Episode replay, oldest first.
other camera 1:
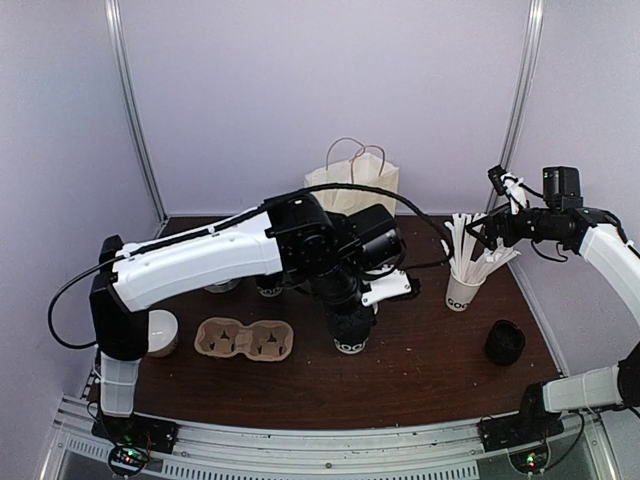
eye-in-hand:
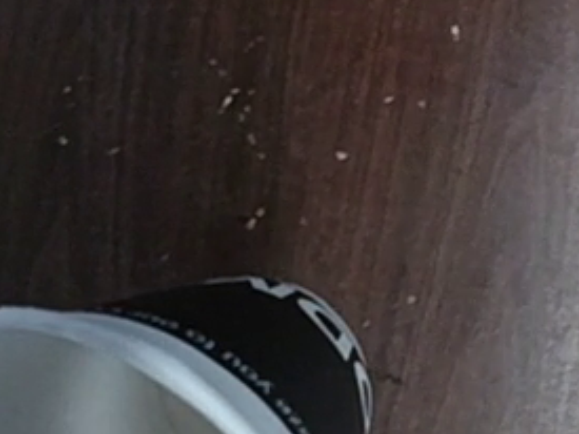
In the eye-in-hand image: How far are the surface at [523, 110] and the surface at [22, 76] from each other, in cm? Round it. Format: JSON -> {"estimate_cm": 21}
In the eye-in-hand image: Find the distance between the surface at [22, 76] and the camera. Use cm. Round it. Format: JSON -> {"estimate_cm": 30}
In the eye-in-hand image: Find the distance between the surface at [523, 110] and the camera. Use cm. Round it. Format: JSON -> {"estimate_cm": 25}
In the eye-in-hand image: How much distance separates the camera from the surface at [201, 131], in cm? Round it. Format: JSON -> {"estimate_cm": 28}
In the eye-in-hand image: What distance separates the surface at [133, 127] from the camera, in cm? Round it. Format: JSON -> {"estimate_cm": 29}
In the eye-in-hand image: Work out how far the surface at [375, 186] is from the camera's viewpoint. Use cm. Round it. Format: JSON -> {"estimate_cm": 27}
